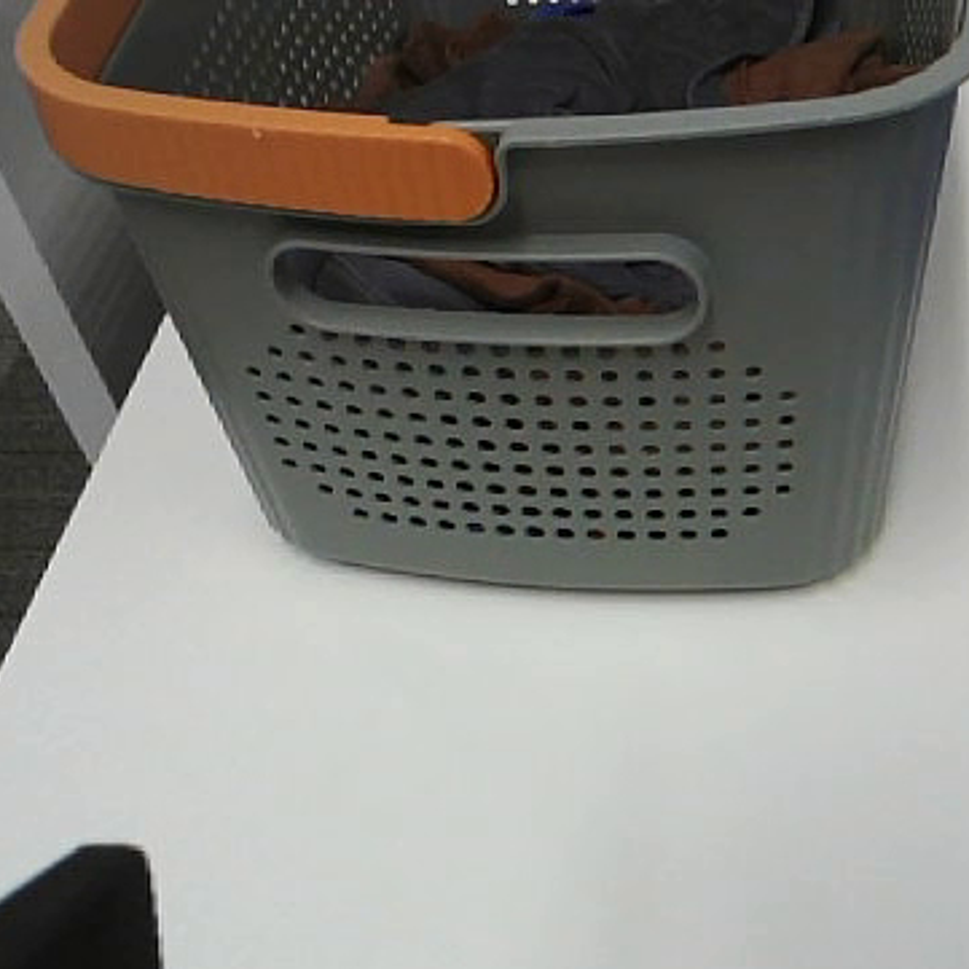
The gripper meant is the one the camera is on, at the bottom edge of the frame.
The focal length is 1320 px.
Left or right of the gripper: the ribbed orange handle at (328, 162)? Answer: left
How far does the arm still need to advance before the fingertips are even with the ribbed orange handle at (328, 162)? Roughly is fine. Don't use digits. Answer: twenty-five centimetres
